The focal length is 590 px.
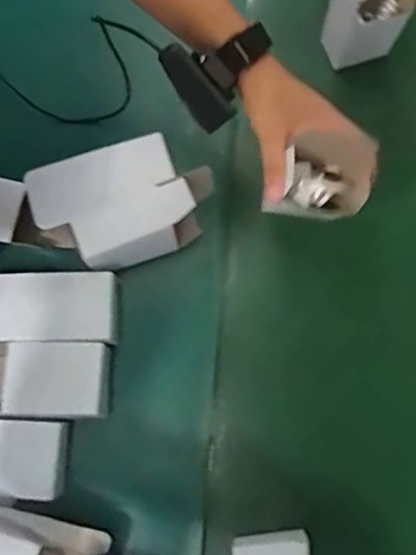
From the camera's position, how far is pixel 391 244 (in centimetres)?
58.5

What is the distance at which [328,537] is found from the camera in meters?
0.550

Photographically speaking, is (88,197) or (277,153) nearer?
(277,153)

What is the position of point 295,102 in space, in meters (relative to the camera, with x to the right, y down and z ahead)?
(0.068, -0.136, 0.444)

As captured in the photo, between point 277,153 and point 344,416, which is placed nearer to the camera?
point 277,153

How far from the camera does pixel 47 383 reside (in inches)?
21.56

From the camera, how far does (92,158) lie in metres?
0.579

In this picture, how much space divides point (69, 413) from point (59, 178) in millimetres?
224

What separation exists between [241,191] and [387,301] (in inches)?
7.24

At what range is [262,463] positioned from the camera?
22.27 inches

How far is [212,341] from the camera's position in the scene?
595mm

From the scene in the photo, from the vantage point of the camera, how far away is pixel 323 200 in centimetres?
46.4

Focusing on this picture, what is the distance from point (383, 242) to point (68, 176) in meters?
0.322

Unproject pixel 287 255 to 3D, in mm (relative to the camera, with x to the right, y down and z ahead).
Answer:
(82, -23, 607)

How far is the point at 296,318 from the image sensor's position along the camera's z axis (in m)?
0.602

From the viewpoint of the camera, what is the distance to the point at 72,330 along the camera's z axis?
1.832 ft

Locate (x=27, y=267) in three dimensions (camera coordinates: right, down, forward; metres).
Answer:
(-0.175, -0.011, 0.576)

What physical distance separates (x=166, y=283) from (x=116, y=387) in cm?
11.2

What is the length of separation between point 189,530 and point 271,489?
83 millimetres

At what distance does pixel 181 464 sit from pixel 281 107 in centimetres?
33.7
